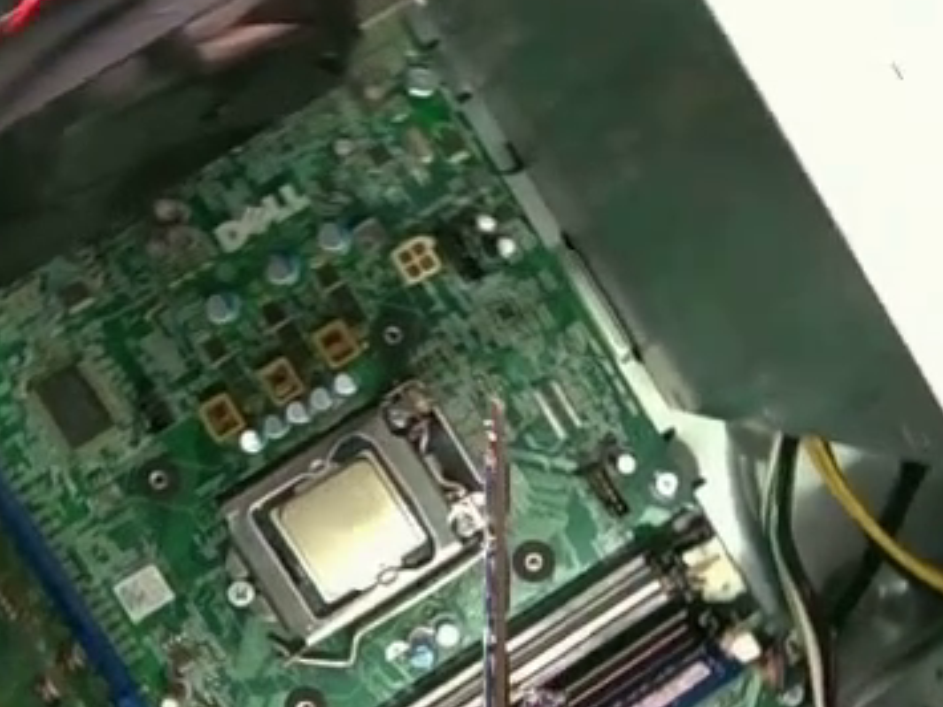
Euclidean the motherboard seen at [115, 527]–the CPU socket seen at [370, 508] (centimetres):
7.0
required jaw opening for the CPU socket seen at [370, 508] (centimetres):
4.8
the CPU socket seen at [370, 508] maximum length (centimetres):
6.7
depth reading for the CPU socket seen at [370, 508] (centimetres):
28.7
